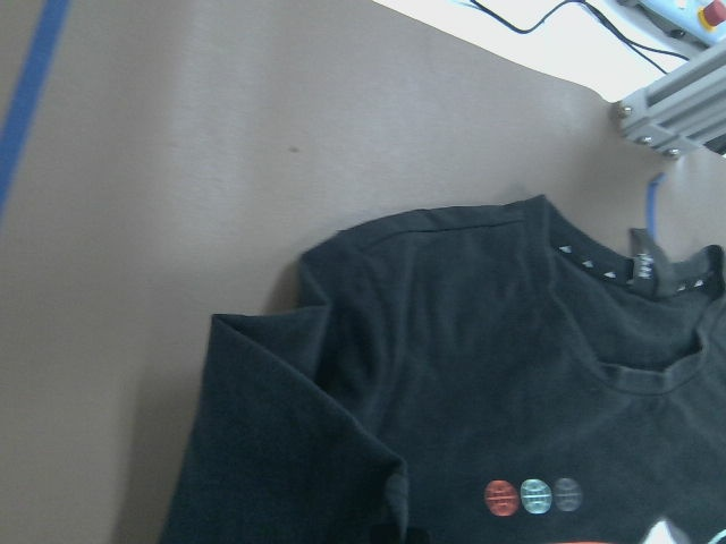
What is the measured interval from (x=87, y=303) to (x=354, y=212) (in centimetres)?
13.6

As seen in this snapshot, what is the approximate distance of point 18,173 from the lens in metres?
0.217

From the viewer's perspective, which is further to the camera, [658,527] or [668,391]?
[668,391]

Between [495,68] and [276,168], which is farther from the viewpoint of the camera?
[495,68]

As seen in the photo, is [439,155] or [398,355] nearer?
[398,355]

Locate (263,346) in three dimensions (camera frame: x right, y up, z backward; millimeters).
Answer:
(-42, -30, -224)

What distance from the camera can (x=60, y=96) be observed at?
0.231 m

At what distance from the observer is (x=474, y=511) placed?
270 millimetres

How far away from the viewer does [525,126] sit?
36.1cm

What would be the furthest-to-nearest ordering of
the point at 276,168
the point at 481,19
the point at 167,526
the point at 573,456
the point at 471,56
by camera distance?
the point at 481,19 → the point at 471,56 → the point at 573,456 → the point at 276,168 → the point at 167,526

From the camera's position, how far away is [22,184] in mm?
216

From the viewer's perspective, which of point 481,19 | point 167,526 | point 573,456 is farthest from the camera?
point 481,19

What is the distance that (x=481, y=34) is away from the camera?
1.727 ft

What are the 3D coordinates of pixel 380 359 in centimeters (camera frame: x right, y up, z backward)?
(0.9, -4.3, -26.9)

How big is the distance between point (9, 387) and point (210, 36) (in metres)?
0.188

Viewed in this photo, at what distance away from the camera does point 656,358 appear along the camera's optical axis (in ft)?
1.181

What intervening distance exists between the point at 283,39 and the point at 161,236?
0.437ft

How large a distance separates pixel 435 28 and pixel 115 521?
325 millimetres

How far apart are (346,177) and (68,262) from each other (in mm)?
141

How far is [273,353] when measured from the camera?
0.742ft

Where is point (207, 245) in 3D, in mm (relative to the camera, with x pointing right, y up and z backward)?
(-73, 14, -245)

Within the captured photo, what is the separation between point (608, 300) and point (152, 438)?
0.953ft

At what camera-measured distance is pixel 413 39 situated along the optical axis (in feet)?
1.095
